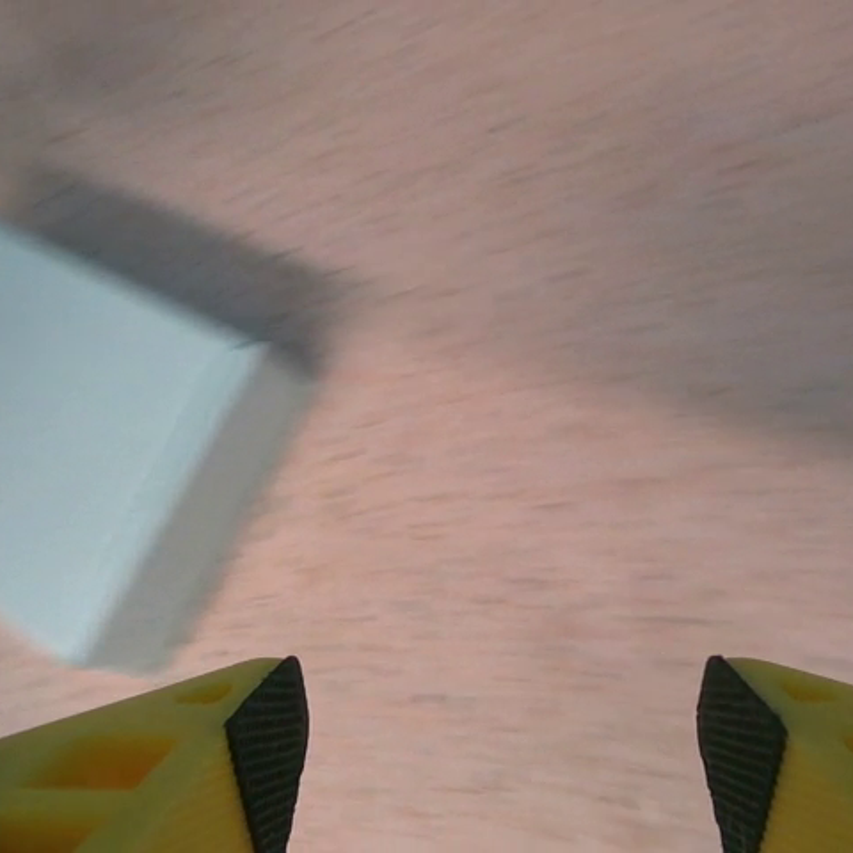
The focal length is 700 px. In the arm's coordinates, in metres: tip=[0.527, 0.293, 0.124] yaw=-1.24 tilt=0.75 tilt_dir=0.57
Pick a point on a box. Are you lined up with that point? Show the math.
Box: pixel (63, 445)
Going straight down, the gripper lands at: (585, 656)
Offset right in the picture ~ -0.144 m
Offset up in the picture ~ 0.060 m
Picture right, in the arm's axes = (cos(yaw), sin(yaw)) = (cos(-1.24), sin(-1.24)) = (0.325, -0.946)
Picture up, in the arm's axes = (-sin(yaw), cos(yaw)) = (0.946, 0.325)
Move = offset right * picture right + offset up * picture up = -0.144 * (0.325, -0.946) + 0.060 * (0.946, 0.325) = (0.010, 0.156) m
Goal = tip + move = (0.527, 0.293) + (0.010, 0.156) = (0.537, 0.449) m
Distance to move = sqrt(0.010**2 + 0.156**2) = 0.156 m
Lined up (within 0.02 m)? 0.156 >= 0.02, so no
